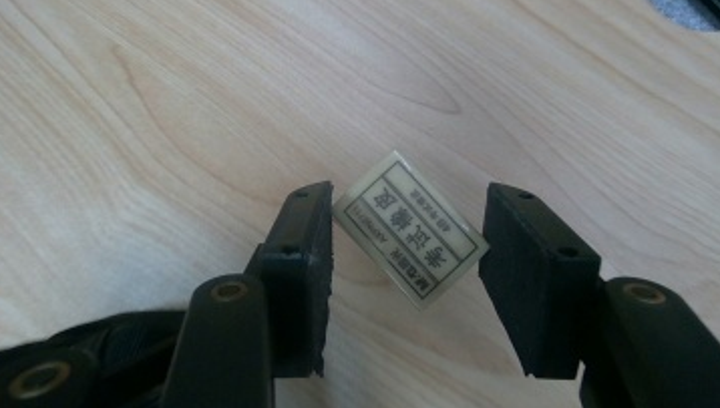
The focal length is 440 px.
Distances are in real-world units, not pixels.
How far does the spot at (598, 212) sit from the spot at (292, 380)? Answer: 12.2 centimetres or so.
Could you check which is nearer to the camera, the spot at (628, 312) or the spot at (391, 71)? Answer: The closer one is the spot at (628, 312).
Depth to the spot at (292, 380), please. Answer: 14.9 centimetres, roughly.
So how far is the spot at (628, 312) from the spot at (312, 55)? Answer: It's about 13.9 centimetres.
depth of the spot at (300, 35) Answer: The camera is 16.8 centimetres from the spot at (300, 35).
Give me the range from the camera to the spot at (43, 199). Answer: About 16.3 centimetres from the camera.
